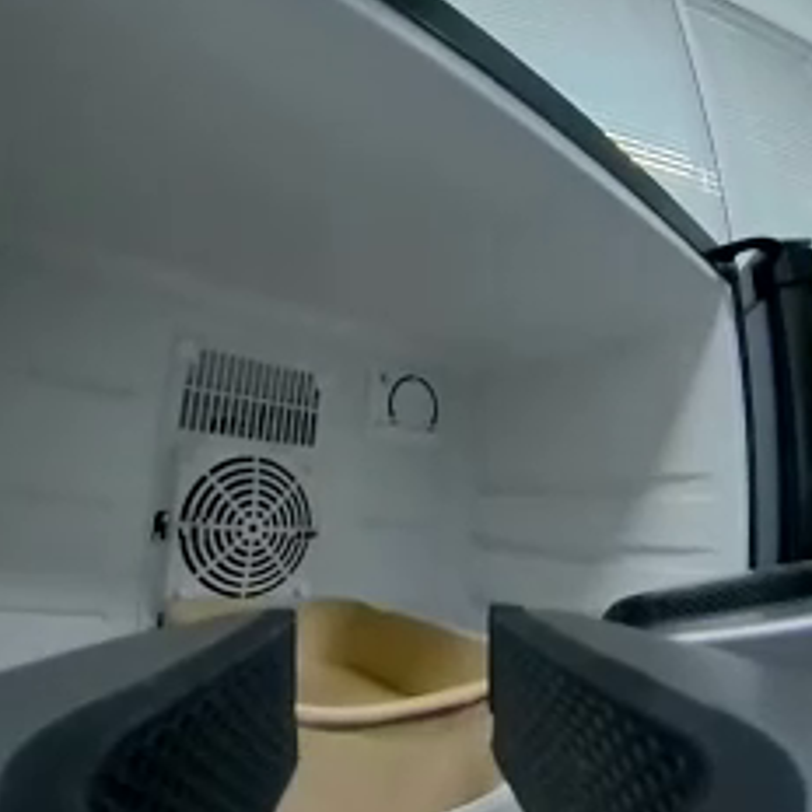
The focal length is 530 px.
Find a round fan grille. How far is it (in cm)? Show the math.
Pixel: (246, 516)
Opposite edges: (196, 577), (297, 476)
Size in the image = √((297 − 196)² + (577 − 476)²) = 143 px
Real size ≈ 8.2 cm
Distance from the camera = focal length × real size ÷ size in the image = 530 × 8.2 ÷ 143 = 30.4 cm
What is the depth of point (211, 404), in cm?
29.5
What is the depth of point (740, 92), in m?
1.079
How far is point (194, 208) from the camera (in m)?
0.210
